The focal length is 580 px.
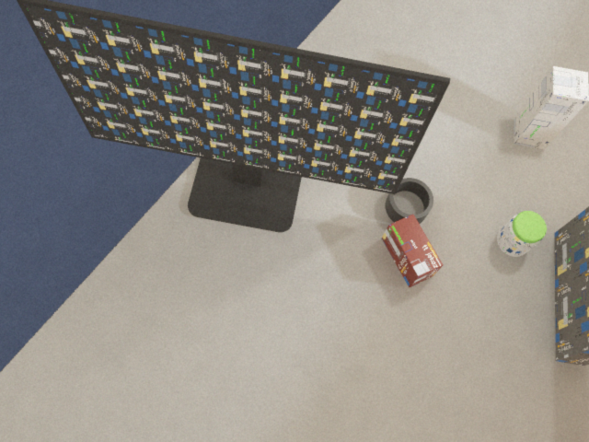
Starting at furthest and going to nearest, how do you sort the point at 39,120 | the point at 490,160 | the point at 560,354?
1. the point at 39,120
2. the point at 490,160
3. the point at 560,354

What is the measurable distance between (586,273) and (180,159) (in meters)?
1.455

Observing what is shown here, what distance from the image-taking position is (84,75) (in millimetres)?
943

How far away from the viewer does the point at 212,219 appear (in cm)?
120.3

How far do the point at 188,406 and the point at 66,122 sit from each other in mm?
1427

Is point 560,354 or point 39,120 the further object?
point 39,120

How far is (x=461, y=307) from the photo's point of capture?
1.161m

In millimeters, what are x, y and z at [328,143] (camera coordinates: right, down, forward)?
(58, -133, 993)

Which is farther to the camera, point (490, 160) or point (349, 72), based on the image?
point (490, 160)

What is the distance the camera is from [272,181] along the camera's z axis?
1.236 metres

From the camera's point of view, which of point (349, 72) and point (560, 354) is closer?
point (349, 72)

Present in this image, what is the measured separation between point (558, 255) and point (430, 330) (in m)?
0.323

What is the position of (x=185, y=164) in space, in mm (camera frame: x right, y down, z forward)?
(-391, -203, 2106)

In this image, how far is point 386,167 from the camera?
103.1 cm

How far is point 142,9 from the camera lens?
2.353 m

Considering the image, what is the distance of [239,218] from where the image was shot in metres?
1.201

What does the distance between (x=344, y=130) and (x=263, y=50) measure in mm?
211

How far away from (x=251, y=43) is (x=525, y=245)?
68.8 centimetres

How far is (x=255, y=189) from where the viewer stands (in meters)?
1.227

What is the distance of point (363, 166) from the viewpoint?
3.424 feet

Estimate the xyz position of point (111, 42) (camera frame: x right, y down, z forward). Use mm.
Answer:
(-262, -256, 848)

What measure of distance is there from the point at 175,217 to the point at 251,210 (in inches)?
6.17

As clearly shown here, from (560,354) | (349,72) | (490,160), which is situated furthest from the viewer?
(490,160)
